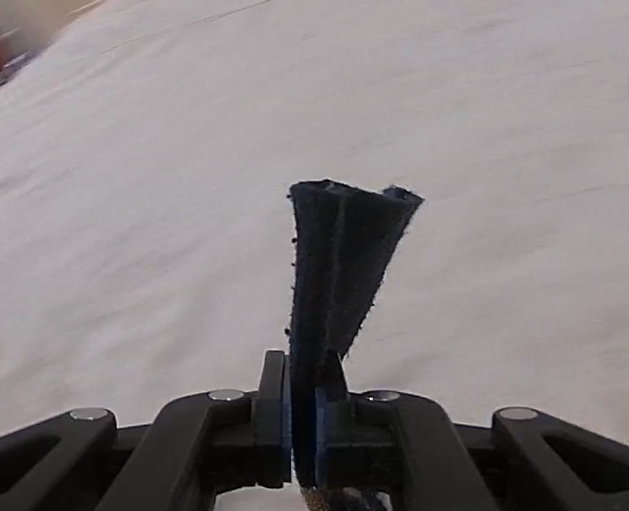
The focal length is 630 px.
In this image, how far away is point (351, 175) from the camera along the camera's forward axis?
2.053 feet

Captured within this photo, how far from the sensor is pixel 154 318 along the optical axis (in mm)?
574

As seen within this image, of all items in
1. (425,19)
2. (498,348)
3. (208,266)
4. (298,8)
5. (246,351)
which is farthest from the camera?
(298,8)

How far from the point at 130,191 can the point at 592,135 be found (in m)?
0.539

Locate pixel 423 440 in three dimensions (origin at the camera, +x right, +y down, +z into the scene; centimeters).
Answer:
(1.5, 2.6, 8.6)

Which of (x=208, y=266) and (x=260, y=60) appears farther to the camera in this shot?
(x=260, y=60)

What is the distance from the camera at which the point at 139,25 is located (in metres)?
1.187

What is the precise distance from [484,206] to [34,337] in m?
0.466

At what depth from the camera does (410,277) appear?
496 millimetres

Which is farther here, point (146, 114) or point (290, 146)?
point (146, 114)

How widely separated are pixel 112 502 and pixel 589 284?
0.412 meters

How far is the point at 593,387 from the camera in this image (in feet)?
1.176

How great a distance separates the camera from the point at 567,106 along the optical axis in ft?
1.879

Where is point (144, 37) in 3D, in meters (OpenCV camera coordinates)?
(-0.334, -0.427, 1.158)

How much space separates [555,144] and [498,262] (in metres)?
0.150

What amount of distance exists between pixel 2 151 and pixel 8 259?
14.85 inches

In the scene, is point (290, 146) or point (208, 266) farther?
point (290, 146)

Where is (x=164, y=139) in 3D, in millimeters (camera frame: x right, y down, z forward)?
(-206, -158, 837)

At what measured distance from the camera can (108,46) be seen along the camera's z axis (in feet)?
3.911

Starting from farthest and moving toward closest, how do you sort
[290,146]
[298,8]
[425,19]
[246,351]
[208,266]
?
[298,8]
[425,19]
[290,146]
[208,266]
[246,351]

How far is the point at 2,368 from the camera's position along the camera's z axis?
1.941 feet

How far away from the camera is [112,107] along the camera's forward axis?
0.982m

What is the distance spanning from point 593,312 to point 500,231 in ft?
0.382
